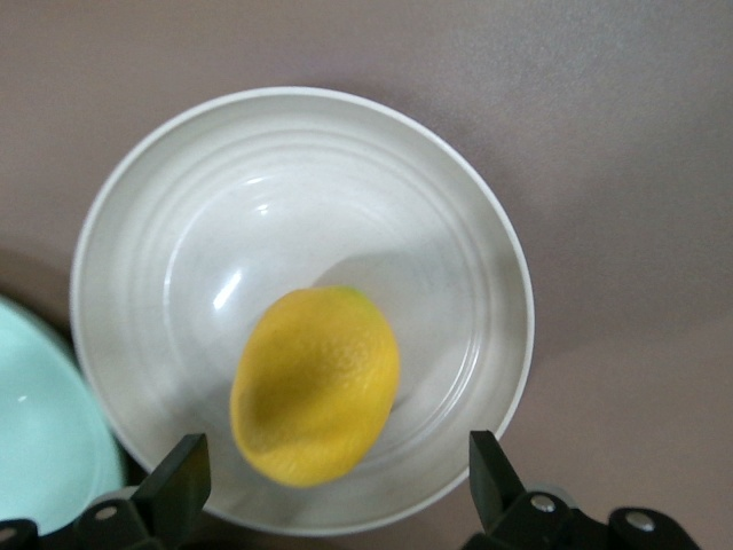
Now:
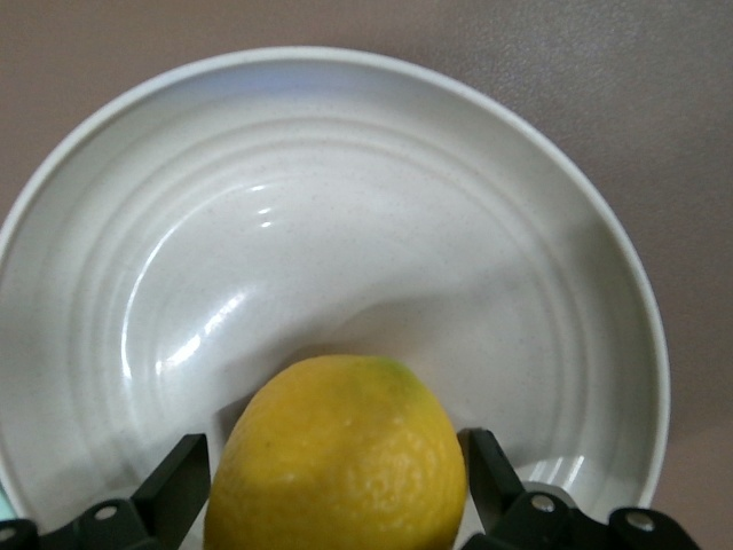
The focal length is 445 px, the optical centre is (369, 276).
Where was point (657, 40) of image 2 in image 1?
[535, 81]
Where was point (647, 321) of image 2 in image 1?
[521, 266]
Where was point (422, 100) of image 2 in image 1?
[375, 121]
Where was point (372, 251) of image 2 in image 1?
[345, 222]
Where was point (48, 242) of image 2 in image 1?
[119, 213]
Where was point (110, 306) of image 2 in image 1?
[158, 260]
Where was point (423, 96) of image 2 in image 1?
[376, 119]
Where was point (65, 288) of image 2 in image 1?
[128, 246]
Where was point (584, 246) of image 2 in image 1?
[483, 218]
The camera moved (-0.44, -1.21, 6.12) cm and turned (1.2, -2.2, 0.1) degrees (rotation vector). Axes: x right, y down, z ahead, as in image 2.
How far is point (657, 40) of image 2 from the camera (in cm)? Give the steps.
Match in image 1: (535, 81)
Lens distortion: small
Corrected for the turn = (535, 81) rotated by (-1.2, 2.2, -0.1) degrees = (553, 89)
Disparity in x = 553 − 657 = -104 px
Pixels from centre = 553 − 369 = 184 px
Depth = (focal length × move right − pixels from centre × move ahead) ÷ disparity = (445 × (-0.44) − 184 × 6.12) ÷ (-104) = (-195.8 − 1126.08) ÷ (-104) = -1321.88 ÷ (-104) = 12.7 cm
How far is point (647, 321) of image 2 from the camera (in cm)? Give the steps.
Match in image 1: (521, 266)
Lens distortion: small
Corrected for the turn = (521, 266) rotated by (-1.2, 2.2, -0.1) degrees = (540, 275)
Disparity in x = 540 − 647 = -107 px
Pixels from centre = 540 − 369 = 171 px
Depth = (focal length × move right − pixels from centre × move ahead) ÷ disparity = (445 × (-0.44) − 171 × 6.12) ÷ (-107) = (-195.8 − 1046.52) ÷ (-107) = -1242.32 ÷ (-107) = 11.6 cm
